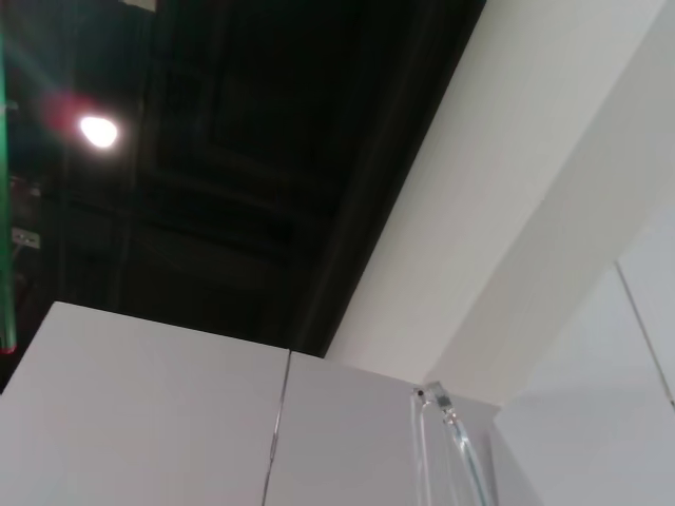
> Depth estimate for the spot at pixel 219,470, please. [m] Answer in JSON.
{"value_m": 0.879}
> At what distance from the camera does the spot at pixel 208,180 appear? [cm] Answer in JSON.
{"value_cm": 271.9}
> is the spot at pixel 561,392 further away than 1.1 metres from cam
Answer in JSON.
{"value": false}
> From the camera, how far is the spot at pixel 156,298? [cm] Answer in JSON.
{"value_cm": 334.3}
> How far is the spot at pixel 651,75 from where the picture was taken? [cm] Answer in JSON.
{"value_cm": 104.8}
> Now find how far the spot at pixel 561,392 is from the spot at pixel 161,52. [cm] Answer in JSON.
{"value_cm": 199.5}
